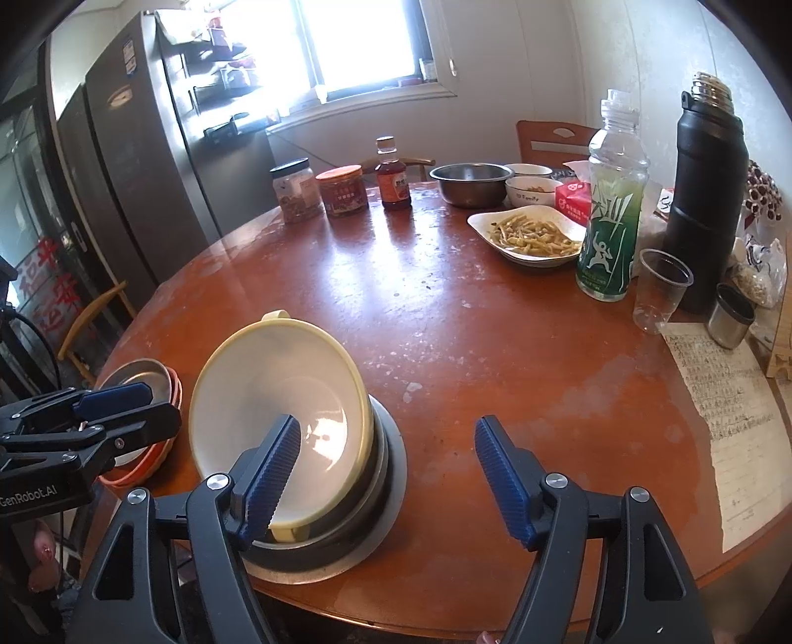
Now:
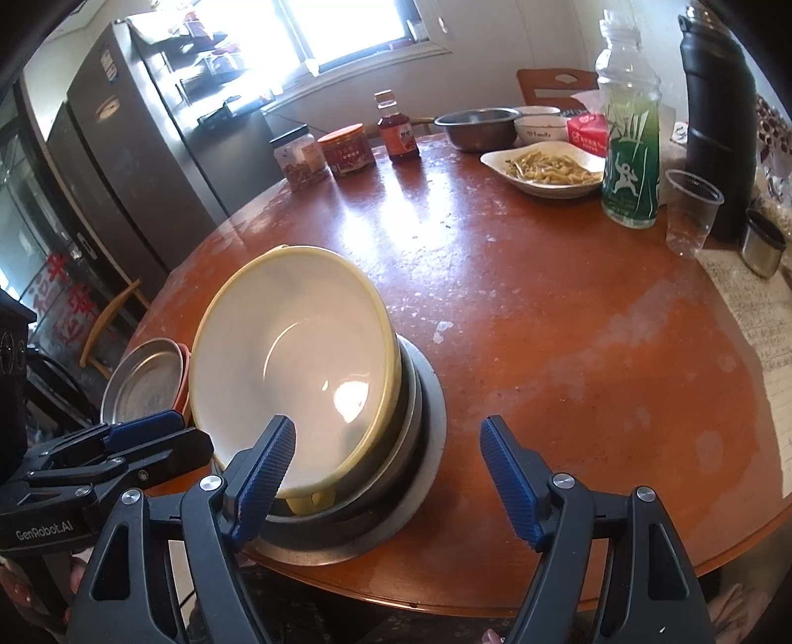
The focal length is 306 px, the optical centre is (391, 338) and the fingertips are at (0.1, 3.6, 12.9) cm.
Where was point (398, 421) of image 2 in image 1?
[369, 470]
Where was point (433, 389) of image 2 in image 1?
[397, 447]
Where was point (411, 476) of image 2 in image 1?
[375, 518]
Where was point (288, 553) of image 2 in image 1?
[269, 573]
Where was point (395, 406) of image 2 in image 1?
[368, 457]
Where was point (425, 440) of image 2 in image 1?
[388, 490]
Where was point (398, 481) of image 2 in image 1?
[365, 522]
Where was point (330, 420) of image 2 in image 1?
[311, 466]
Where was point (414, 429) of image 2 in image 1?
[382, 478]
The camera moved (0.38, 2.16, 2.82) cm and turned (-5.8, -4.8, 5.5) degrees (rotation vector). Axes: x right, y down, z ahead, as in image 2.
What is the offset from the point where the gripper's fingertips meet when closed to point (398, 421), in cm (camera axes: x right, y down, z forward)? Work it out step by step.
Same point in image 1: (369, 470)
Lens distortion: too large to triangulate
Depth by eye ≈ 11.9 cm
Right of the camera = (x - centre x) · depth / focal length = (398 - 391) · 11.9 / 306 = 0.3 cm
Down from the camera = (y - centre y) · depth / focal length = (421 - 338) · 11.9 / 306 = 3.2 cm
From the fingertips = (right, down, depth) - fingertips = (0.3, 3.2, 11.9) - (0.1, 3.6, 12.9) = (0.2, -0.4, -1.0) cm
Is that point where the fingertips would close? yes
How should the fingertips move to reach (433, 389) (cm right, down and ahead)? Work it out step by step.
Same point in image 1: (397, 447)
Lens distortion: too large to triangulate
Depth by eye ≈ 14.9 cm
Right of the camera = (x - centre x) · depth / focal length = (433 - 391) · 14.9 / 306 = 2.0 cm
Down from the camera = (y - centre y) · depth / focal length = (389 - 338) · 14.9 / 306 = 2.5 cm
From the fingertips = (right, down, depth) - fingertips = (2.0, 2.5, 14.9) - (0.1, 3.6, 12.9) = (1.9, -1.1, 2.0) cm
Is that point where the fingertips would close? no
